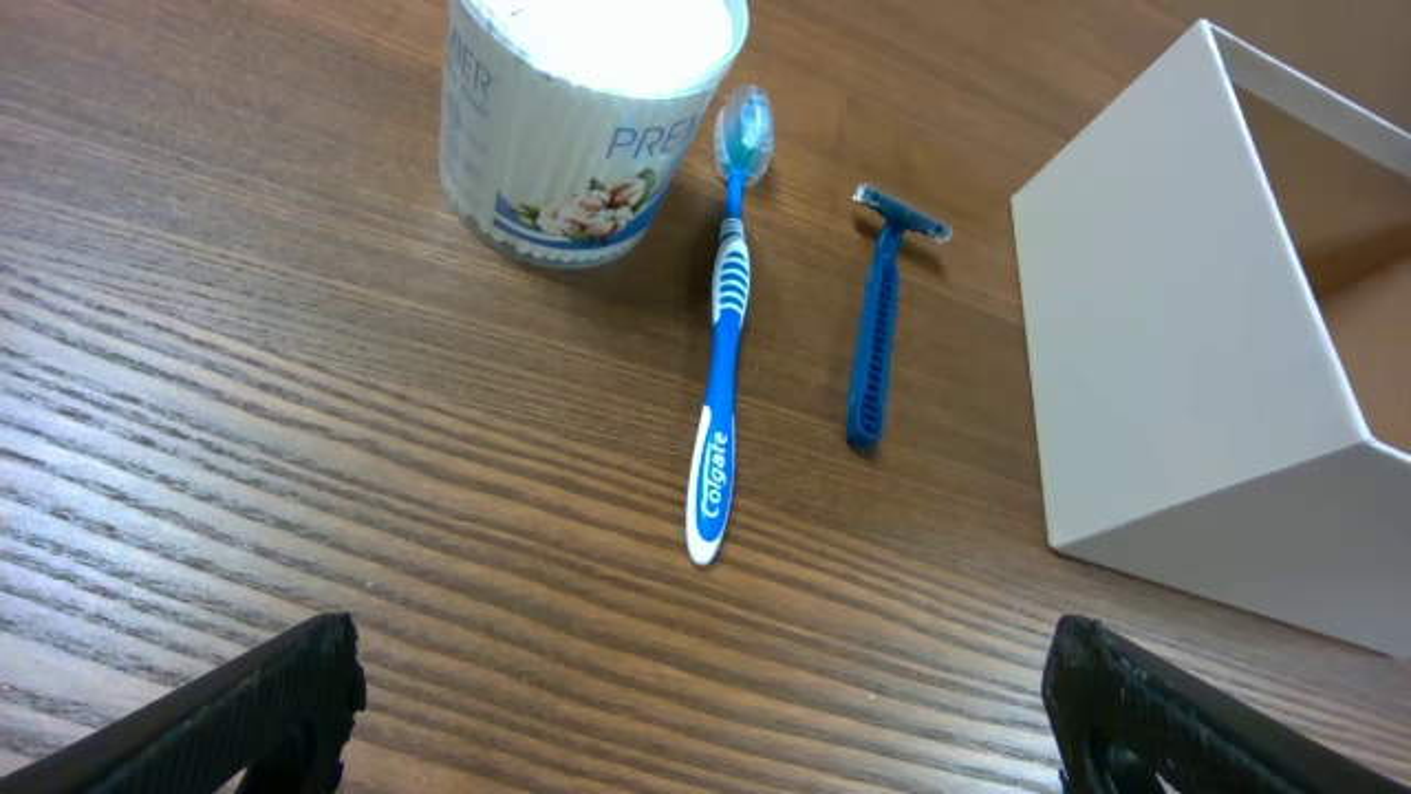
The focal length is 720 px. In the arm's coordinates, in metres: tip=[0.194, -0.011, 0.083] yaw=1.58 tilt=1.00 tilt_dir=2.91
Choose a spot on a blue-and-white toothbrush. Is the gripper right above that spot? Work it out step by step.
Blue-and-white toothbrush: at (746, 117)
Going straight down, the gripper lands at: (559, 713)
Error right in the image ~ 0.044 m
Error up in the image ~ 0.210 m
Image right, in the arm's axes = (cos(yaw), sin(yaw)) = (cos(1.58), sin(1.58)) = (-0.009, 1.000)
Image up, in the arm's axes = (-sin(yaw), cos(yaw)) = (-1.000, -0.009)
Move = error right * image right + error up * image up = 0.044 * (-0.009, 1.000) + 0.210 * (-1.000, -0.009) = (-0.210, 0.042) m
New position = tip + move = (0.194, -0.011) + (-0.210, 0.042) = (-0.016, 0.031) m
Length of the move = sqrt((-0.210)**2 + 0.042**2) = 0.214 m
Lined up (within 0.02 m)? 0.214 >= 0.02, so no
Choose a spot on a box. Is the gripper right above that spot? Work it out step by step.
Box: at (1222, 360)
Going straight down, the gripper lands at: (559, 713)
Error right in the image ~ 0.176 m
Error up in the image ~ 0.099 m
Image right, in the arm's axes = (cos(yaw), sin(yaw)) = (cos(1.58), sin(1.58)) = (-0.009, 1.000)
Image up, in the arm's axes = (-sin(yaw), cos(yaw)) = (-1.000, -0.009)
Move = error right * image right + error up * image up = 0.176 * (-0.009, 1.000) + 0.099 * (-1.000, -0.009) = (-0.101, 0.175) m
New position = tip + move = (0.194, -0.011) + (-0.101, 0.175) = (0.093, 0.164) m
Length of the move = sqrt((-0.101)**2 + 0.175**2) = 0.202 m
Lined up (within 0.02 m)? 0.202 >= 0.02, so no
